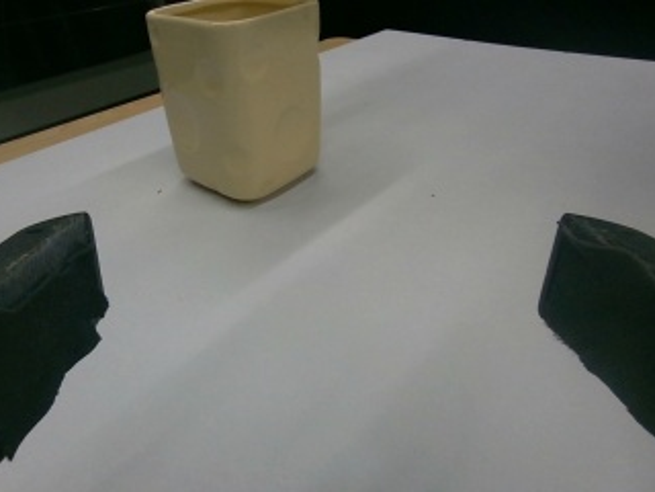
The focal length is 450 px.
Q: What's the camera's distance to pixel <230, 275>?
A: 234 mm from the camera.
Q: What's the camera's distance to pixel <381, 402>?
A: 175 mm from the camera.
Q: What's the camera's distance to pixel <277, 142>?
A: 271 mm from the camera.
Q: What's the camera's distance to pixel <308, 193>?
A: 301 mm from the camera.
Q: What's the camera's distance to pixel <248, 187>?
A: 274 mm from the camera.
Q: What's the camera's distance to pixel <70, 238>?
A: 66 mm from the camera.
